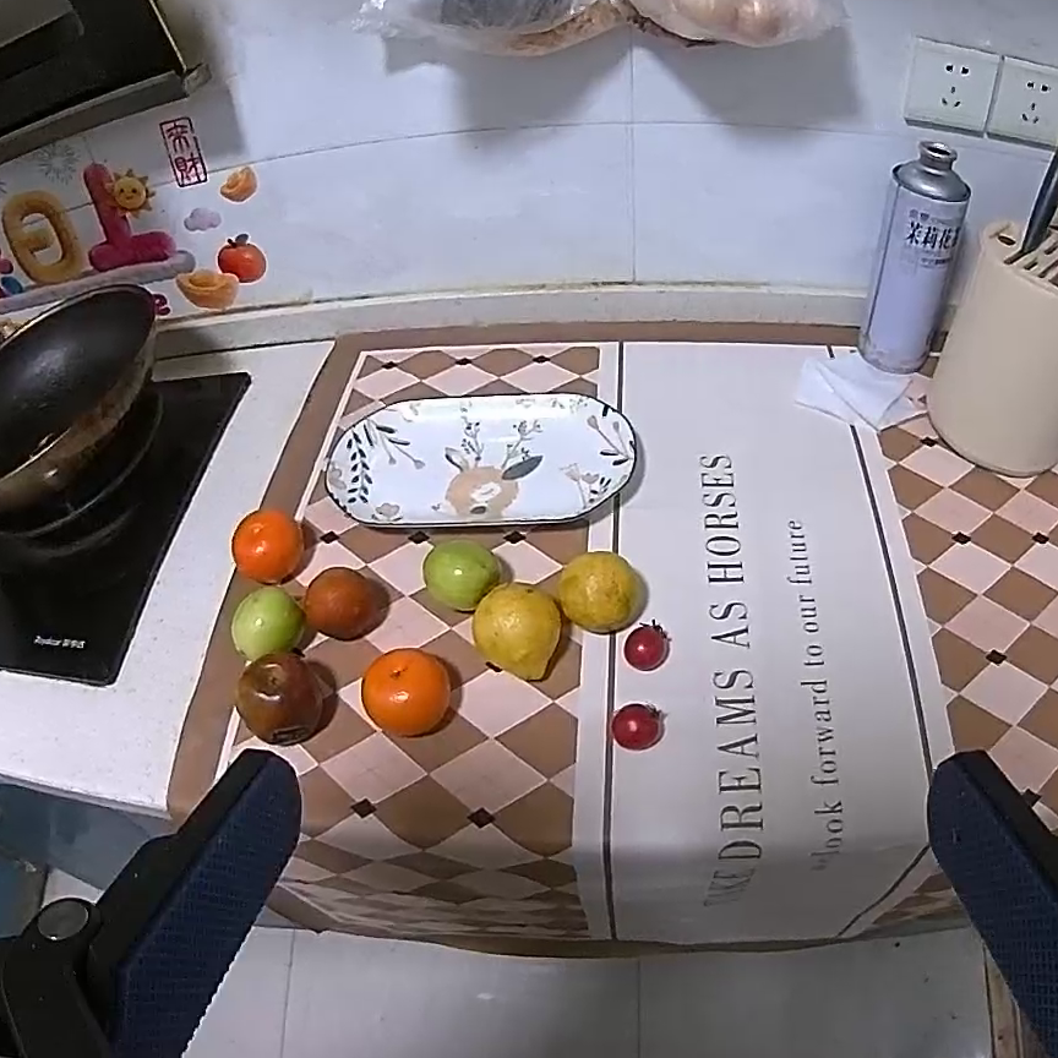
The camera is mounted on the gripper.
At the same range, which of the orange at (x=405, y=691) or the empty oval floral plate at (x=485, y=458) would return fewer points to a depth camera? the orange
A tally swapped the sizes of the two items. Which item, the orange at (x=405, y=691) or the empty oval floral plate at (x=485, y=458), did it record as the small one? the empty oval floral plate
